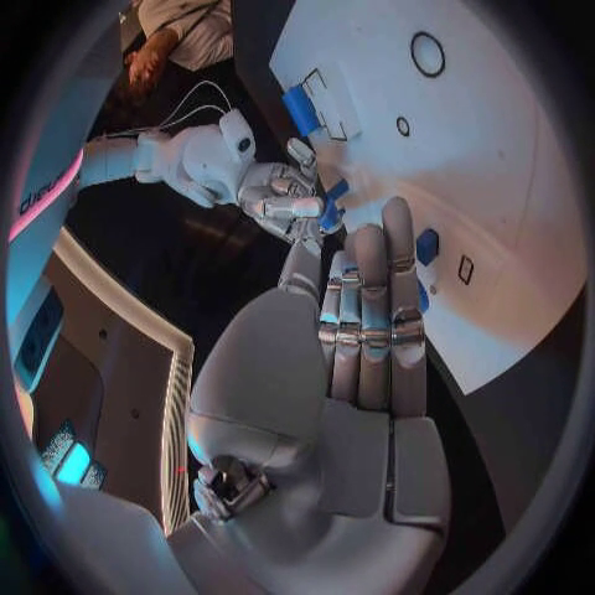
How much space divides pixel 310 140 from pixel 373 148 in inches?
7.30

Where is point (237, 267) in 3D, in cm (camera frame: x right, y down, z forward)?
(-51.4, -20.6, 132.7)

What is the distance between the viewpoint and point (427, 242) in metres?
0.112

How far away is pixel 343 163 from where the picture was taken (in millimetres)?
202

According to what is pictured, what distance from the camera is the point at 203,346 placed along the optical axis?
1.526 m

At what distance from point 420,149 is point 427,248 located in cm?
6.4

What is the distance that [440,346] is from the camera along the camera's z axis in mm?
204

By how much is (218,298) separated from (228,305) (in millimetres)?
143

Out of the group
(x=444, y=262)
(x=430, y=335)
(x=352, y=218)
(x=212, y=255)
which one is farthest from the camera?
(x=212, y=255)

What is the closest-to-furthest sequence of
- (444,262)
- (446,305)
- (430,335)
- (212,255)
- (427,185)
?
(427,185), (444,262), (446,305), (430,335), (212,255)

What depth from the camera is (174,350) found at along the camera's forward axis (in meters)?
1.508

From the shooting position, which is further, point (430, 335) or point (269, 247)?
point (269, 247)

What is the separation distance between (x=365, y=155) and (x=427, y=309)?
0.609 ft

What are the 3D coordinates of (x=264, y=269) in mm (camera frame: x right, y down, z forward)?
(-255, -168, 1215)

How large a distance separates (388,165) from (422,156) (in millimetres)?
47

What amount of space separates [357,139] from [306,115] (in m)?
0.079

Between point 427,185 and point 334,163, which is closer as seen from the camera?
point 427,185

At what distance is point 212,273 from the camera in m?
1.314

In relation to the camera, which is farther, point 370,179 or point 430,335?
point 430,335

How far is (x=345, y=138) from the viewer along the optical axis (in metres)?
0.134

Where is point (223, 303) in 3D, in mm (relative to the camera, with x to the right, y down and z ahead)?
(-708, 39, 1477)

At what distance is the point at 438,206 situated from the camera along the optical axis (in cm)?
9.3

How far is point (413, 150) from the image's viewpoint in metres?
0.085
